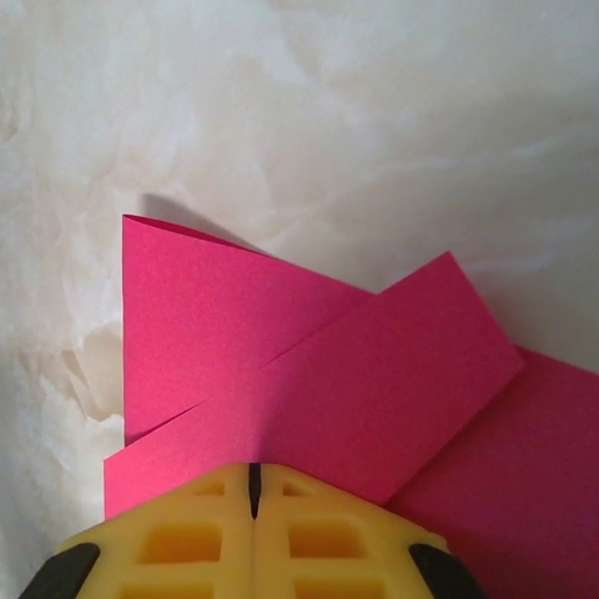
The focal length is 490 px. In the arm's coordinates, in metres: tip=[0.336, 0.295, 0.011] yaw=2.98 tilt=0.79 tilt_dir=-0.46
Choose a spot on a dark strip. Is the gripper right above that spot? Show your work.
Dark strip: at (256, 483)
Where the gripper would land: (267, 484)
Error right in the picture ≈ 0.008 m, after correcting for the viewing angle (in raw pixels, the point is left of the landing spot)
Error up in the picture ≈ 0.009 m
Picture right, in the arm's axes = (cos(yaw), sin(yaw)) = (cos(2.98), sin(2.98)) = (-0.987, 0.161)
Picture up, in the arm's axes = (-sin(yaw), cos(yaw)) = (-0.161, -0.987)
Move = error right · picture right + error up · picture up = 0.008 · (-0.987, 0.161) + 0.009 · (-0.161, -0.987) = (-0.009, -0.008) m
Goal = tip + move = (0.336, 0.295) + (-0.009, -0.008) = (0.327, 0.287) m
Length of the move = √((-0.009)² + (-0.008)²) = 0.012 m
Lined up (within 0.02 m)? 0.012 < 0.02, so yes
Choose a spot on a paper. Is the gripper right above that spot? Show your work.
Paper: at (347, 386)
Where the gripper would land: (267, 484)
Error right in the picture ≈ 0.018 m
Error up in the picture ≈ 0.026 m
Picture right, in the arm's axes = (cos(yaw), sin(yaw)) = (cos(2.98), sin(2.98)) = (-0.987, 0.161)
Picture up, in the arm's axes = (-sin(yaw), cos(yaw)) = (-0.161, -0.987)
Move = error right · picture right + error up · picture up = 0.018 · (-0.987, 0.161) + 0.026 · (-0.161, -0.987) = (-0.022, -0.023) m
Goal = tip + move = (0.336, 0.295) + (-0.022, -0.023) = (0.314, 0.272) m
Length of the move = √((-0.022)² + (-0.023)²) = 0.032 m
Lined up (within 0.02 m)? 0.032 ≥ 0.02, so no
